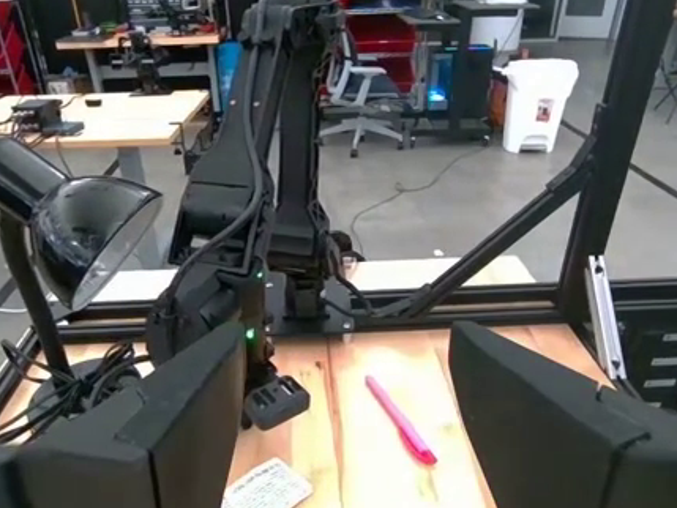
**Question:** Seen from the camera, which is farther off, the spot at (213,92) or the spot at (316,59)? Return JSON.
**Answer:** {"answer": "spot at (213,92)"}

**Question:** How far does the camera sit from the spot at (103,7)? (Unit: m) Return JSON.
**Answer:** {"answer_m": 4.11}

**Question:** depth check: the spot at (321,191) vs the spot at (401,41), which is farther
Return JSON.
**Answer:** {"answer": "spot at (401,41)"}

